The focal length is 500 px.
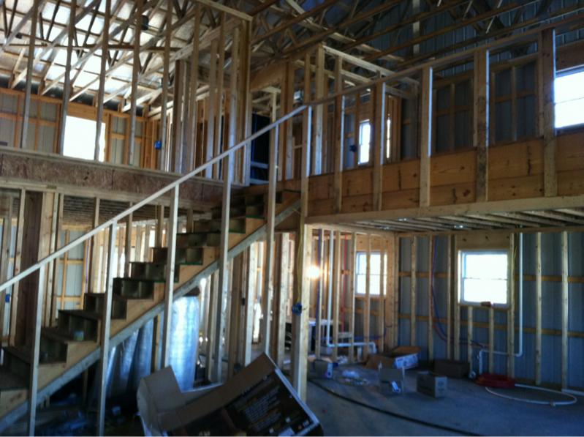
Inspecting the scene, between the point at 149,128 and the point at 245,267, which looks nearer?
the point at 245,267

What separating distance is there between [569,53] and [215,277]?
7130 millimetres

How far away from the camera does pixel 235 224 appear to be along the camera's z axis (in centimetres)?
618

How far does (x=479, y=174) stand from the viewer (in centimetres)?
459

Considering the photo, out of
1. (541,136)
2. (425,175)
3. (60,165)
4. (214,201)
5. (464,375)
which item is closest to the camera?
(541,136)

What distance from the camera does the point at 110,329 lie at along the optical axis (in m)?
5.01

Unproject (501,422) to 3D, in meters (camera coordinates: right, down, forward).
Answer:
(2.65, 2.58, 6.31)

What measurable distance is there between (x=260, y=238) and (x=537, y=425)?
4361mm

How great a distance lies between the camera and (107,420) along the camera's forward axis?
589 centimetres

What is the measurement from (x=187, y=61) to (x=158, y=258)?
4.28 m

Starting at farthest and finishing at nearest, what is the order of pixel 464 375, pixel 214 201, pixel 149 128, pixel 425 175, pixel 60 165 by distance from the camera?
pixel 149 128 > pixel 464 375 > pixel 214 201 > pixel 60 165 > pixel 425 175

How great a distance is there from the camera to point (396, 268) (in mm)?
10516

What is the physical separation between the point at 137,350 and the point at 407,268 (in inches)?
236

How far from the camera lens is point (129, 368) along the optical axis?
6.43 m

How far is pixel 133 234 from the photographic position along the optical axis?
44.9 ft

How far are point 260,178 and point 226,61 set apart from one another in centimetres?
293

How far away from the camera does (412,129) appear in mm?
10594

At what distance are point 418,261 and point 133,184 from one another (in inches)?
244

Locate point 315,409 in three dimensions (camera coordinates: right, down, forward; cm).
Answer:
(31, 256, 670)

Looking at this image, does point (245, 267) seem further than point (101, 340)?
Yes

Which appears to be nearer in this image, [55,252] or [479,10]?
[55,252]

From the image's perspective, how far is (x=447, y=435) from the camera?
5727 millimetres

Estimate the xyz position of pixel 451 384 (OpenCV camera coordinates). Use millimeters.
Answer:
(2699, 2810, 8453)
